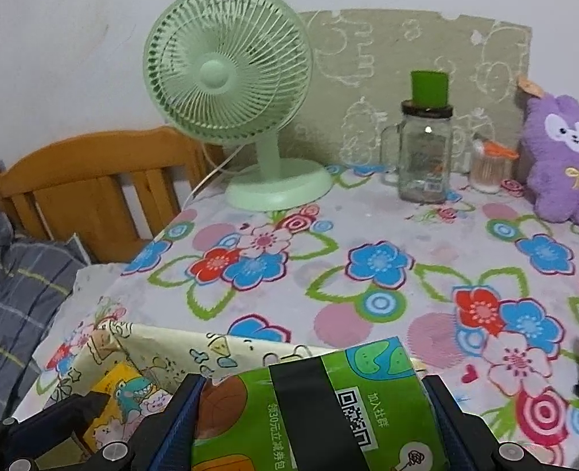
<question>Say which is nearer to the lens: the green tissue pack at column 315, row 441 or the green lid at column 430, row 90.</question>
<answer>green tissue pack</answer>
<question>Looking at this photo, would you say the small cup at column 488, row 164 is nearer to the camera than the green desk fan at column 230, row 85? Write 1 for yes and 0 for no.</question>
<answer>0</answer>
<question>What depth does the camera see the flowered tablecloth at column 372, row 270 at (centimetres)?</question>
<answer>37.1</answer>
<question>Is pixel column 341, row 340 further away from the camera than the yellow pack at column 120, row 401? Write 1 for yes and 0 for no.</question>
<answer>1</answer>
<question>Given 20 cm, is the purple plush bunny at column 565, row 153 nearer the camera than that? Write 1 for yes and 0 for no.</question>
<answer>0</answer>
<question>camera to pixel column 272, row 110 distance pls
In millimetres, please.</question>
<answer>418</answer>
